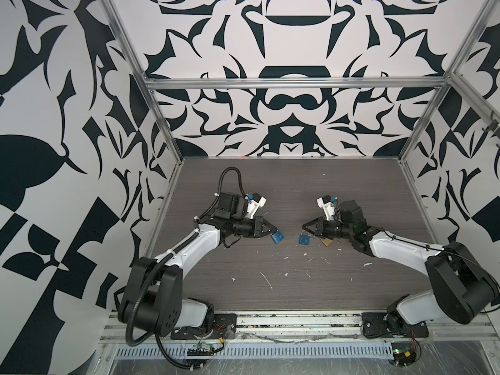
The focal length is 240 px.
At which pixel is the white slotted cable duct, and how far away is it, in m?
(297, 350), 0.719 m
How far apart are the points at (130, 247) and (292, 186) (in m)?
0.705
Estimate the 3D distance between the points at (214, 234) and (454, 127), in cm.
97.2
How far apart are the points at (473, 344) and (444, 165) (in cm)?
63.2
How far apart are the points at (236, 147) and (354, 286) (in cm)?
83.9
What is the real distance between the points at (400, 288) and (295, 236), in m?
0.412
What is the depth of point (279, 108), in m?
1.072
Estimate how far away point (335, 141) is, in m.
1.213
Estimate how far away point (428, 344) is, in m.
0.727
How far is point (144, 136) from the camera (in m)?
0.977
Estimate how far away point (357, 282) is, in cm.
85.3
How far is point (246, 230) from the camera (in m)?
0.746
